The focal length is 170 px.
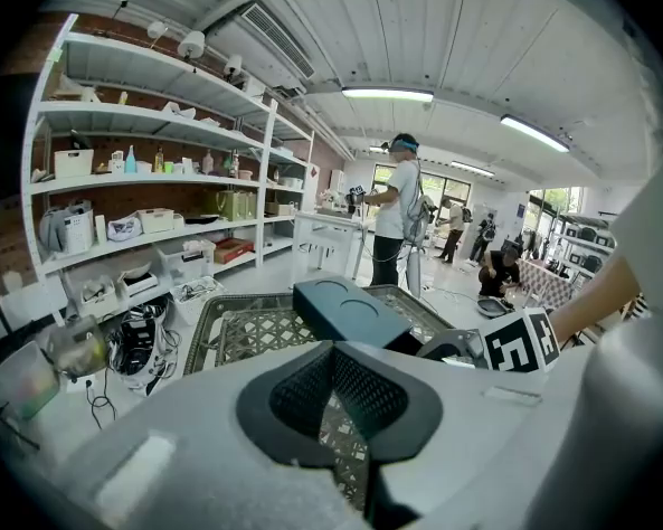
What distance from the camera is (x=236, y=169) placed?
4.478 ft

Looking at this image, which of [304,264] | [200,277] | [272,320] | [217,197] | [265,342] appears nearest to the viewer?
[265,342]

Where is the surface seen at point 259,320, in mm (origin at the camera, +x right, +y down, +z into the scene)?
(-164, 129, 364)

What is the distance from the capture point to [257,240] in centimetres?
191.6

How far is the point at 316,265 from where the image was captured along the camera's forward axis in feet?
7.951

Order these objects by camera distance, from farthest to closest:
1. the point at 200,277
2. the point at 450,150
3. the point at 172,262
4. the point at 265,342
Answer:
the point at 450,150 > the point at 200,277 > the point at 172,262 > the point at 265,342

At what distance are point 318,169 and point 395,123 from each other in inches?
81.34

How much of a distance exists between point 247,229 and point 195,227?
1195mm

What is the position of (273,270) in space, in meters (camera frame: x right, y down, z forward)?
(-0.721, 0.064, 2.037)

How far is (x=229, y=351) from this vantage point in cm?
26.6

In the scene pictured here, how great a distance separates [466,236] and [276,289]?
19.412 ft

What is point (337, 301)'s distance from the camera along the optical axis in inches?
13.95

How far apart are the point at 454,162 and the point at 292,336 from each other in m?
5.005

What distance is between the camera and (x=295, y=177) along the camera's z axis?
8.382ft

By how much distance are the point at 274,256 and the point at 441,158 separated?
5110mm

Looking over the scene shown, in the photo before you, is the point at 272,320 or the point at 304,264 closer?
the point at 272,320

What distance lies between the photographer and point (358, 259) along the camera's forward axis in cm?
207.5

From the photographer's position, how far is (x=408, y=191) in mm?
1178

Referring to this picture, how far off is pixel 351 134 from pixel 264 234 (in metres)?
3.346

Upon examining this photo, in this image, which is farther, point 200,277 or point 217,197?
point 217,197

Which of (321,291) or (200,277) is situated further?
(200,277)

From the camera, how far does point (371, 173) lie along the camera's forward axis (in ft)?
15.781

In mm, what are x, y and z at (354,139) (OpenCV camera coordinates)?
(664, -3484, 4018)
